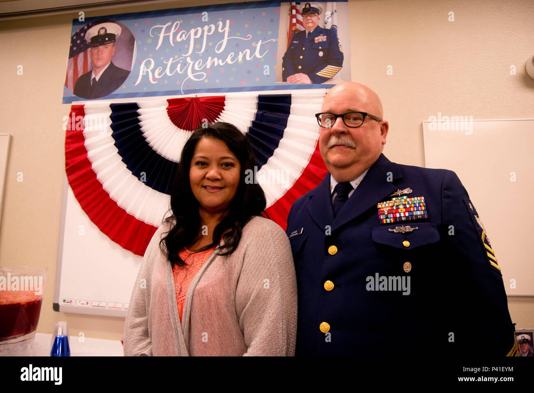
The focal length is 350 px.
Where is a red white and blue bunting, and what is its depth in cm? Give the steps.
Pixel: (157, 140)
Endpoints: (67, 172), (317, 132)
Apparent size = √((317 - 67)² + (172 - 132)²) = 253 px
Real size ≈ 96.5 cm
Distance from the camera = focal length · real size / apparent size = 350 · 96.5 / 253 = 133.5 cm
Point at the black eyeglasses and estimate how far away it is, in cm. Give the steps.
Pixel: (346, 117)
Endpoints: (317, 119), (383, 120)
Apparent size = √((383 - 317)² + (120 - 119)²) = 66 px
Real size ≈ 15.7 cm
Distance from the camera = focal length · real size / apparent size = 350 · 15.7 / 66 = 83.3 cm
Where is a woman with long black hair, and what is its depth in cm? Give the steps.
Pixel: (215, 262)
Endpoints: (207, 355), (224, 124)
Apparent size = √((224 - 207)² + (355 - 124)²) = 232 px
Real size ≈ 52.2 cm
Distance from the camera = focal length · real size / apparent size = 350 · 52.2 / 232 = 78.8 cm
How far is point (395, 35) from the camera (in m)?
1.266
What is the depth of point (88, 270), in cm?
135.3
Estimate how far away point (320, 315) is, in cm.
74.3
